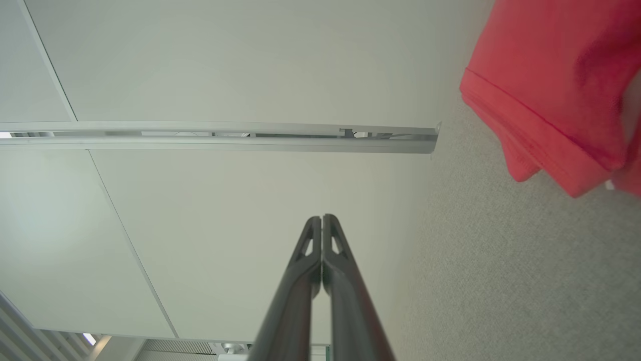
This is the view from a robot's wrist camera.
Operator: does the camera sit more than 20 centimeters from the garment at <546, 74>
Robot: nope
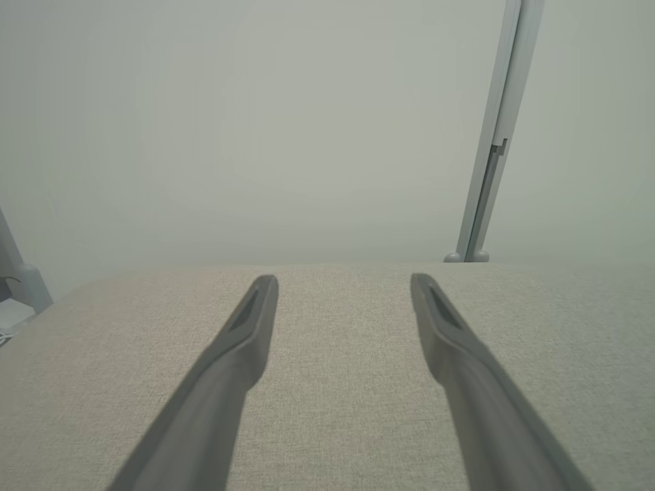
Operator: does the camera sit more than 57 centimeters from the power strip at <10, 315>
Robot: yep
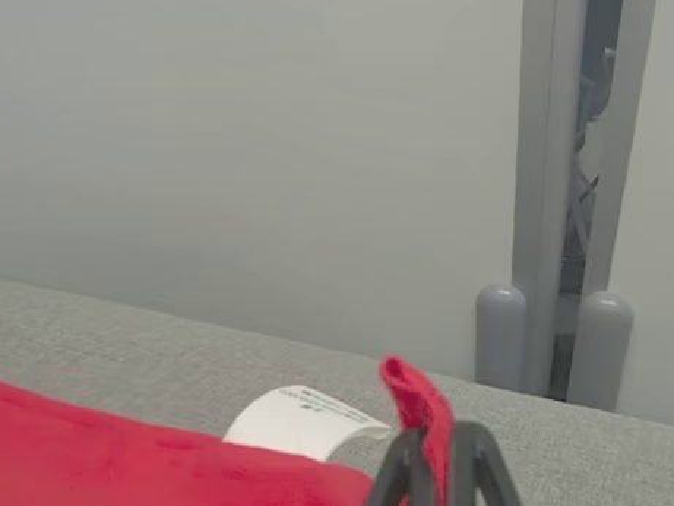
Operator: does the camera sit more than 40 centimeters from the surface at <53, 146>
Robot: yep
